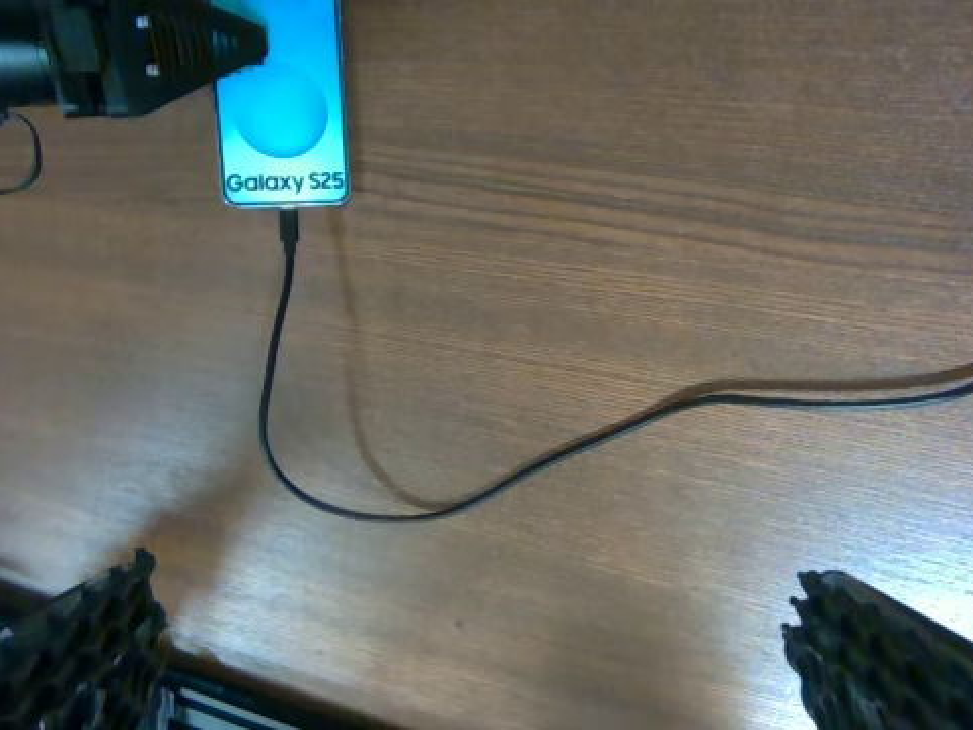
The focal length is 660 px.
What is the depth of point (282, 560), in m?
0.425
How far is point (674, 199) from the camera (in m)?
0.327
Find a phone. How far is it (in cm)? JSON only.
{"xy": [284, 144], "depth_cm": 37.1}
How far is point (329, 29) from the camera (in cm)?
36.2
